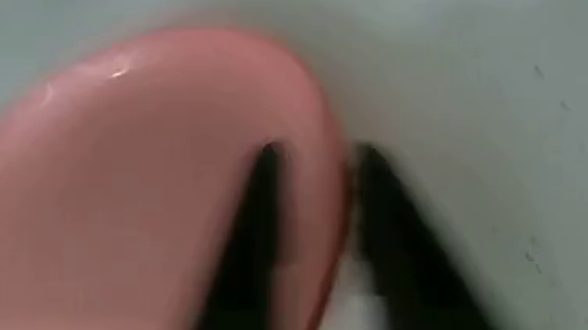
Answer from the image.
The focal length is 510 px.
Is the point at (493, 177) at a shallower depth than the point at (179, 149)? True or false? True
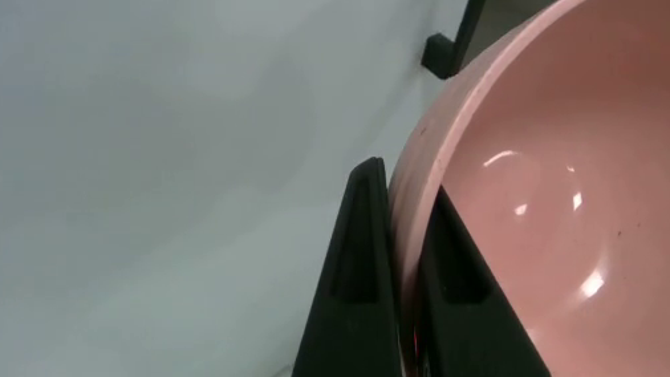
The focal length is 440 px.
Is the point at (596, 290) at a shallower depth than the point at (53, 305)? True or false? True
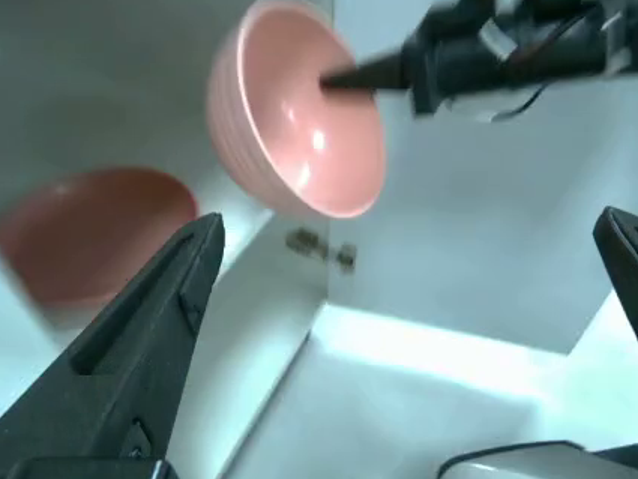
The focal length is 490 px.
Is the point at (605, 338) at a shallower depth than the point at (596, 57)? True or false? False
